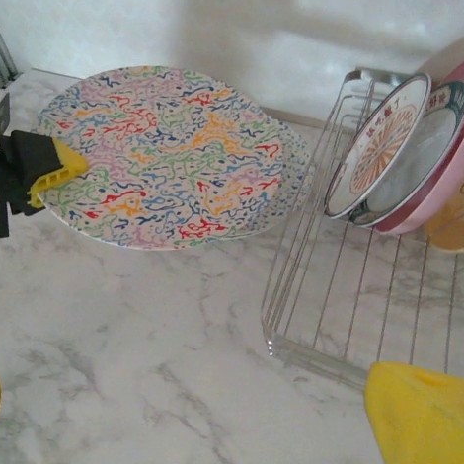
Centering the tool tip on the dish rack at (355, 296) calls for a sideways translation of 199 millimeters to the right.
The distance separating the pink plate at (450, 175) from the fingertips is 347 millimeters.
The multicolour floral plate at (183, 153) sits 317 millimeters from the gripper's fingertips.
